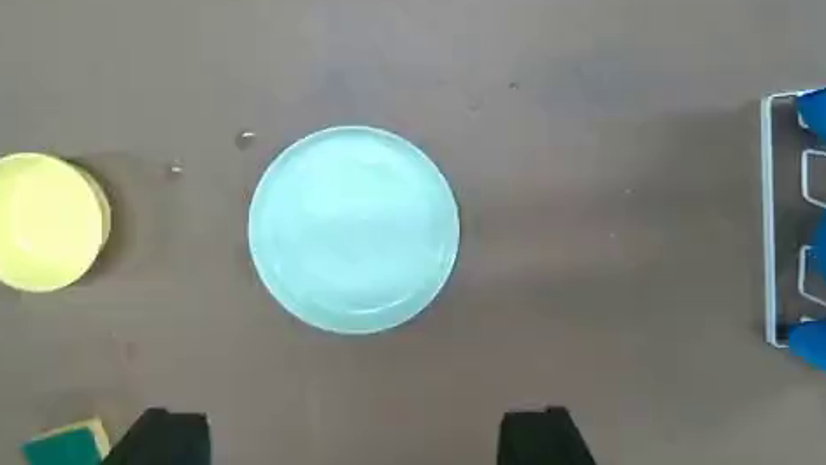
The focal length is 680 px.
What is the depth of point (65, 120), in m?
0.603
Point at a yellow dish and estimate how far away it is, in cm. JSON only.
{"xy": [35, 211], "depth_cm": 61.0}
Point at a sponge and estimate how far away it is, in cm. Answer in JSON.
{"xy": [64, 455], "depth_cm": 62.1}
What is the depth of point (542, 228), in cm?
60.8
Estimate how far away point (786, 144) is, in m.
0.587
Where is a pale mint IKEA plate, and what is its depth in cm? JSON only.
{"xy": [355, 211], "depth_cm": 60.5}
